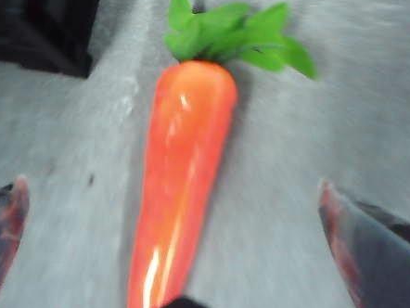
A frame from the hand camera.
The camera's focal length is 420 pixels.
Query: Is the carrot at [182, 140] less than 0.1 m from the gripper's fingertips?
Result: yes
